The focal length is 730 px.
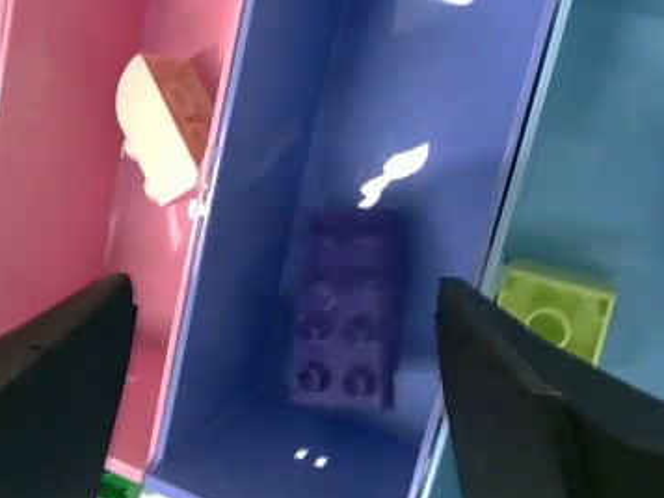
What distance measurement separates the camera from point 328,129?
0.251m

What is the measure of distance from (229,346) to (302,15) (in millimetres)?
105

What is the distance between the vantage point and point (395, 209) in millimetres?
249

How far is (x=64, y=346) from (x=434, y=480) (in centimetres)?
11.1

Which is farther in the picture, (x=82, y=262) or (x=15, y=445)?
(x=82, y=262)

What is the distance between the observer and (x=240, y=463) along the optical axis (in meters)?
0.226

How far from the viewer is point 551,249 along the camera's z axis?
0.771 feet

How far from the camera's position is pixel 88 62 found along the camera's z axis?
0.241m

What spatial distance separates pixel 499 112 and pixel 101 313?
150mm

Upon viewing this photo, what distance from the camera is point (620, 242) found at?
9.01 inches

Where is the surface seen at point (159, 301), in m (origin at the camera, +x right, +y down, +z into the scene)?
(-0.067, 0.020, 0.284)

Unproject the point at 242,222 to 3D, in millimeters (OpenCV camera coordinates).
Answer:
(-26, -8, 216)

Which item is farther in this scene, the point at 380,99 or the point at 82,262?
the point at 82,262

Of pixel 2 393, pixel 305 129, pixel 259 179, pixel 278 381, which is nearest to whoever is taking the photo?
pixel 2 393

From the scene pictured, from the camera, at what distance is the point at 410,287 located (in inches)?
9.93

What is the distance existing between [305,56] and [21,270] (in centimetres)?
11.8

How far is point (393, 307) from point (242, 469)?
0.226ft

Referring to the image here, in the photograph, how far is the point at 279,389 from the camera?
273 millimetres

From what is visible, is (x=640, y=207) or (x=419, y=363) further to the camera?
(x=419, y=363)

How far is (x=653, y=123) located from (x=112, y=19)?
18.0cm

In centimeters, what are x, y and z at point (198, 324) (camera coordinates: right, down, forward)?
(-3.8, 2.1, 20.8)

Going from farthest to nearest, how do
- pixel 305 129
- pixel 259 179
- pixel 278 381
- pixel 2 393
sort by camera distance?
pixel 278 381 > pixel 305 129 > pixel 259 179 > pixel 2 393

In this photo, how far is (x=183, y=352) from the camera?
204mm
